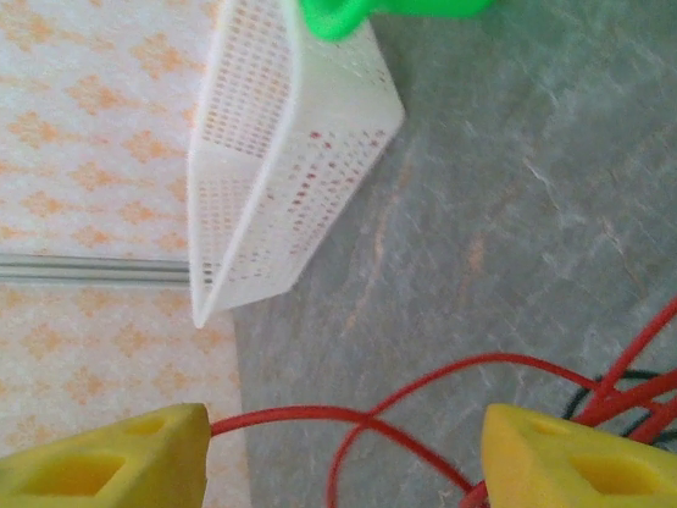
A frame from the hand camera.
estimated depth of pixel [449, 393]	29.7 centimetres
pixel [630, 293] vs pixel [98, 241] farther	Pixel [98, 241]
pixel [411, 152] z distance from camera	34.7 centimetres
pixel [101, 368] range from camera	74.5 centimetres
